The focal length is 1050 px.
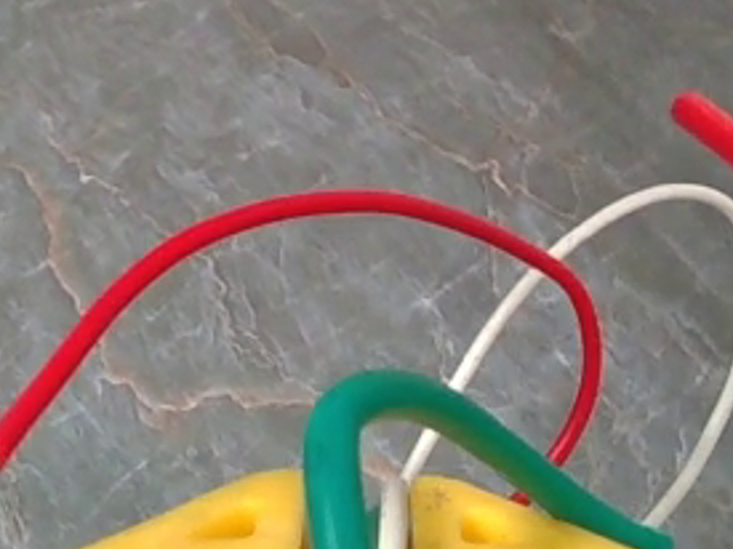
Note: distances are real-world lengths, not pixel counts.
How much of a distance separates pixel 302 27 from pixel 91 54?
0.071m

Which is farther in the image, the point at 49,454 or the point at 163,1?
the point at 163,1

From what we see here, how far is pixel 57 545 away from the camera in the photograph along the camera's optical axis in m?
0.252

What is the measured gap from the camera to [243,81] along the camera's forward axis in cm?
33.4

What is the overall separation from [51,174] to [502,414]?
0.489 ft

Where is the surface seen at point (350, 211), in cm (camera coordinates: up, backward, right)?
(1.9, -30.6, -0.5)

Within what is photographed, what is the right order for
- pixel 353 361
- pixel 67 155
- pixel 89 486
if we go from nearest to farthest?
1. pixel 89 486
2. pixel 353 361
3. pixel 67 155

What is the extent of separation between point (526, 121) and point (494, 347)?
83 millimetres

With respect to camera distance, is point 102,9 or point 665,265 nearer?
point 665,265

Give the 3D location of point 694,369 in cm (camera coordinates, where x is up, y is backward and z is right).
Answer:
(-2.5, -28.4, 8.8)

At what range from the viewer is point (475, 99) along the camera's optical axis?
33.3 centimetres

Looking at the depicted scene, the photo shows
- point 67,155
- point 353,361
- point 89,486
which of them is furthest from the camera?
point 67,155

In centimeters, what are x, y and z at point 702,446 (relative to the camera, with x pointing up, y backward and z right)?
(-4.2, -26.6, 8.4)

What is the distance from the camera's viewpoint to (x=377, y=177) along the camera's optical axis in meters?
0.315

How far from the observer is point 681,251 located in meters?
0.304

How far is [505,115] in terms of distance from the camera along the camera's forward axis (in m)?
0.330

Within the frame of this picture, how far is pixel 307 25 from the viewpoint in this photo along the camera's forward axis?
13.74 inches

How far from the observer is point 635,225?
1.012 feet

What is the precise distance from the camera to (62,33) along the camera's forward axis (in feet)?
1.125

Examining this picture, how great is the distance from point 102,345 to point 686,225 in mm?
170

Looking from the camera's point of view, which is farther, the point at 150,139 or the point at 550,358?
the point at 150,139

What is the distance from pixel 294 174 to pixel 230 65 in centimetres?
5.1

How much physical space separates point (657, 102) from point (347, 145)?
0.338 ft
